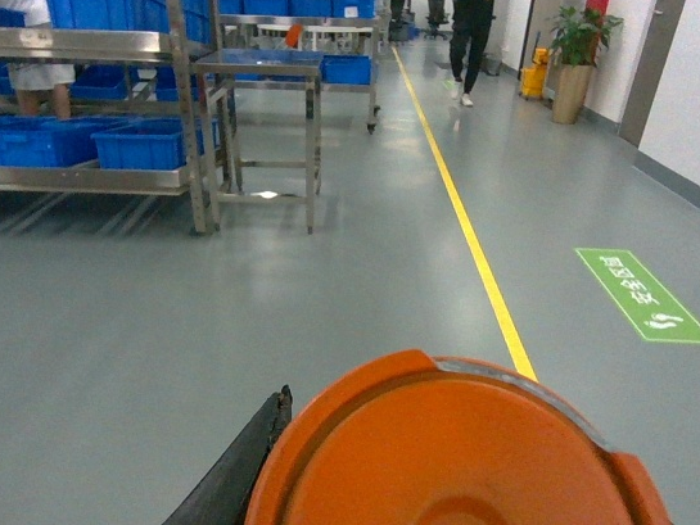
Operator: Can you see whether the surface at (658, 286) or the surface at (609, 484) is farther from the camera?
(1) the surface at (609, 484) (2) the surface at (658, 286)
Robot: (2) the surface at (658, 286)
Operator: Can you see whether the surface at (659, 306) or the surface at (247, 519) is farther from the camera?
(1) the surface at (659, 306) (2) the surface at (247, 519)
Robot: (1) the surface at (659, 306)
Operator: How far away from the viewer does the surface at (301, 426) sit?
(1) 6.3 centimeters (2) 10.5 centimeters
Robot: (1) 6.3 centimeters
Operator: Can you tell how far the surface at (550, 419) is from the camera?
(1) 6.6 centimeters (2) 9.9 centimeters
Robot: (1) 6.6 centimeters
